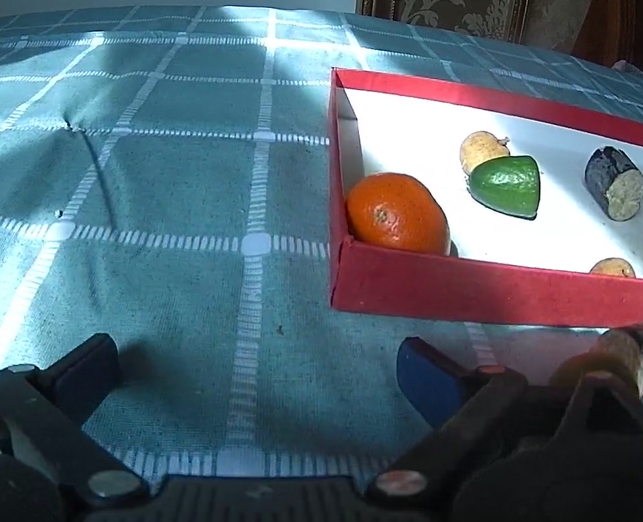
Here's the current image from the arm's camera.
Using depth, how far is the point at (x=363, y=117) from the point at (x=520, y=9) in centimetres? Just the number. 81.4
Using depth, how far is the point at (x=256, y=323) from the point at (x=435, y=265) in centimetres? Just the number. 6.7
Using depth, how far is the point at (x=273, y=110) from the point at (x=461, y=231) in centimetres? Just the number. 16.2
